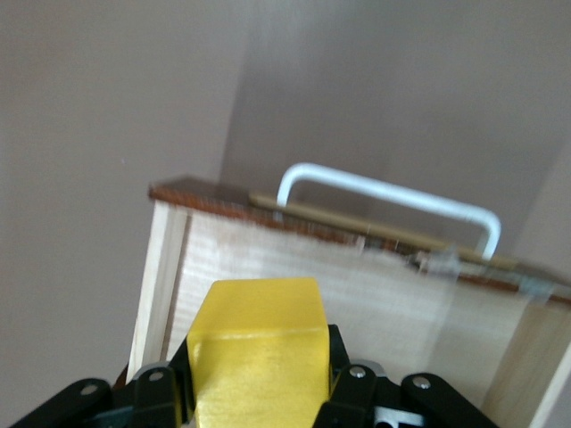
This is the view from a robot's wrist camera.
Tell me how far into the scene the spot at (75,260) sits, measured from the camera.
42.8 cm

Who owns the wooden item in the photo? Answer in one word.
Unknown

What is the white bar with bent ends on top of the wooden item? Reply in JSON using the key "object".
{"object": "handle"}

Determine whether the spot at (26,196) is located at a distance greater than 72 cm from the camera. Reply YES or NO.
NO

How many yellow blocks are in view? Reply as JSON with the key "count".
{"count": 1}

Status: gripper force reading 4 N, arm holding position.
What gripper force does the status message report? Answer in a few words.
4 N

